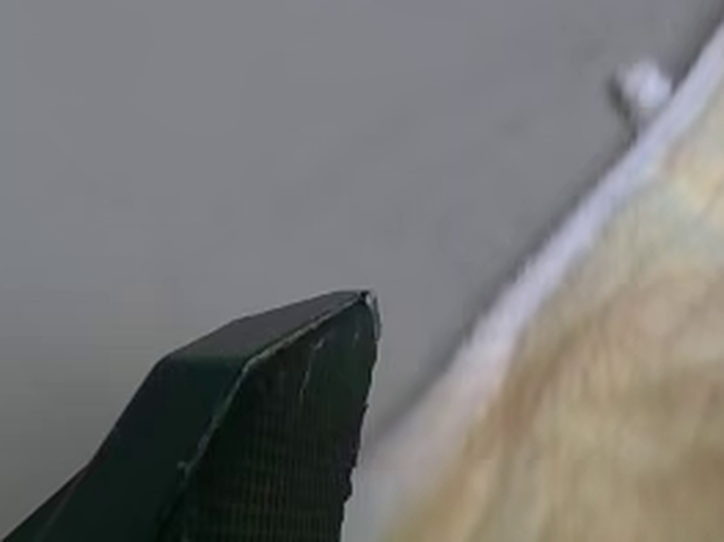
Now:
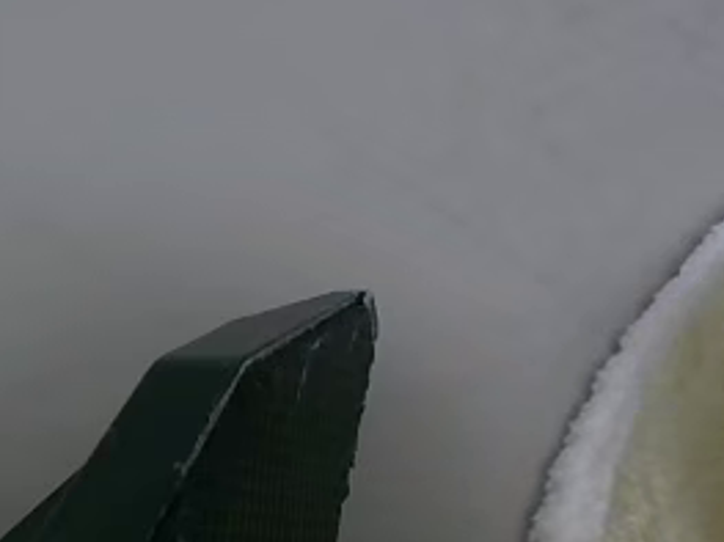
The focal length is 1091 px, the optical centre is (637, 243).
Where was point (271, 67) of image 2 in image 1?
out of view
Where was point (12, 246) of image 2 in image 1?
out of view
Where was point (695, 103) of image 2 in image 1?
[398, 291]
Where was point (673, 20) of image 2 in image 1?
[382, 205]
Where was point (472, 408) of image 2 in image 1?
out of view
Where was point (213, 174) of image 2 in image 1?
out of view
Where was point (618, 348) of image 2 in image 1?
out of view
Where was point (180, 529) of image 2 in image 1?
on the gripper
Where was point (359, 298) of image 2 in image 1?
on the gripper
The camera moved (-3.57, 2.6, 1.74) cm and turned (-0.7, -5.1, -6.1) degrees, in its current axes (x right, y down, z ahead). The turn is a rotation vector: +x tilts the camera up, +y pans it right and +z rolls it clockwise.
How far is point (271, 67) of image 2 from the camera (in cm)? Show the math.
Same point in image 1: out of view, so can't triangulate
Estimated depth ≈ 16.4 cm
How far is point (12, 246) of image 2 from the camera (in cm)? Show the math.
Same point in image 1: out of view, so can't triangulate
Estimated depth ≈ 13.4 cm
